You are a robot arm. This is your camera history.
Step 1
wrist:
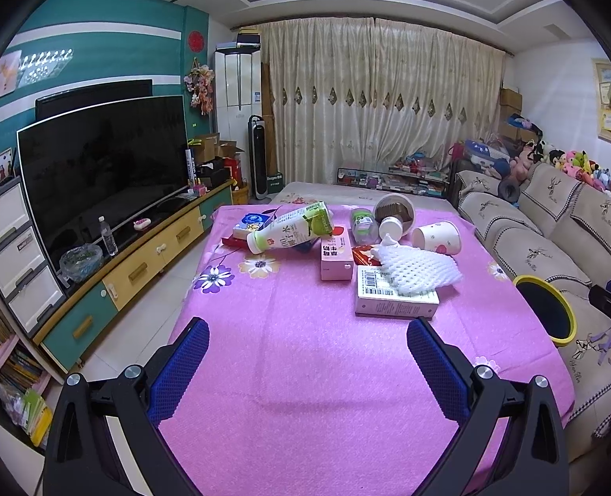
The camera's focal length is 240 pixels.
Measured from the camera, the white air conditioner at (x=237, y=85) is 2.07 meters away.
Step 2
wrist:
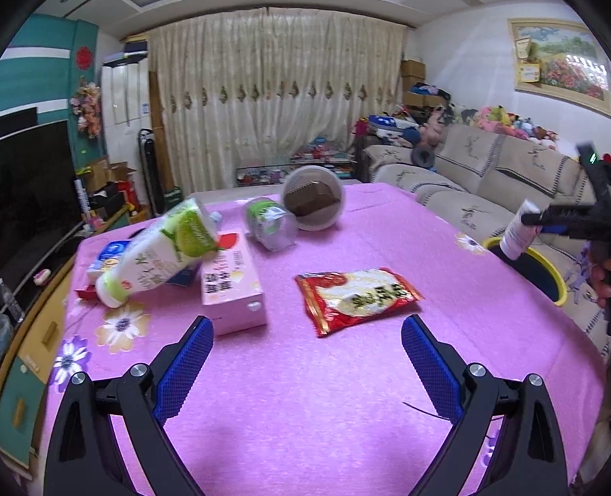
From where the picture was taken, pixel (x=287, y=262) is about 0.28 meters away.
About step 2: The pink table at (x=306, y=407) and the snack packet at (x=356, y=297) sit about 0.11 meters from each other.
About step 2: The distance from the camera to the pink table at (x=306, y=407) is 0.14 meters.
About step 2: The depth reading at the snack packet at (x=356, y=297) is 0.21 meters.
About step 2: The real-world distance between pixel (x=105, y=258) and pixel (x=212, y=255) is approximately 0.17 meters.
